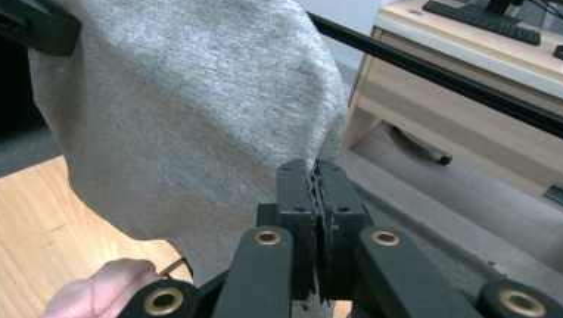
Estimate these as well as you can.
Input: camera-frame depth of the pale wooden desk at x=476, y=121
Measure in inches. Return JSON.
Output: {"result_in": 46.1}
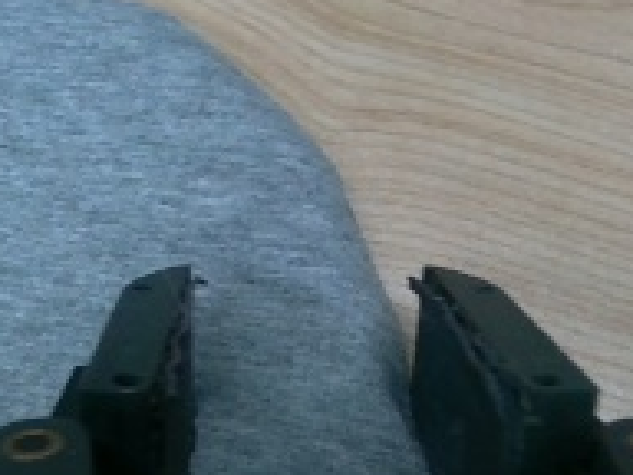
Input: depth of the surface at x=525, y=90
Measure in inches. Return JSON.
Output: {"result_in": 5.3}
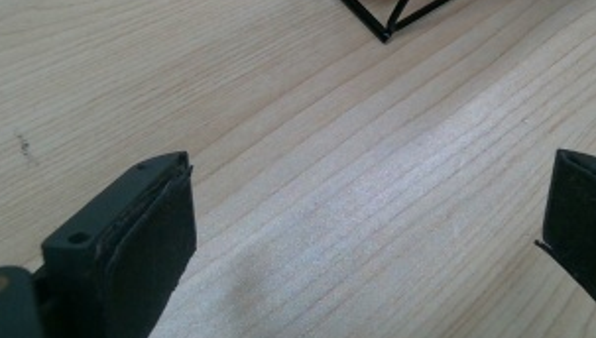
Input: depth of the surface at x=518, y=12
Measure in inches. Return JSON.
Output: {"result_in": 7.1}
